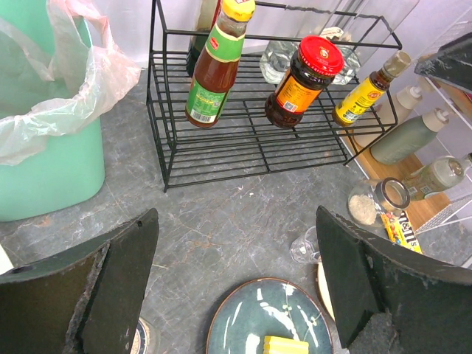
Is the target, the blue plate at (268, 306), left or right of where the fingers are?
A. left
B. right
Answer: B
For this image, determine the depth of the yellow-capped sauce bottle at (363, 97).
A. 27cm
B. 47cm
C. 82cm
Answer: B
Fingertips to the red-lidded jar: how far?
A. 16cm
B. 29cm
C. 8cm
Answer: B
How far must I push the gripper forward so the fingertips line up with the blue plate?
A. 7cm
B. 12cm
Answer: A
I'm aiming for the yellow-capped sauce bottle at (363, 97): left or right from here?
A. left
B. right
Answer: B
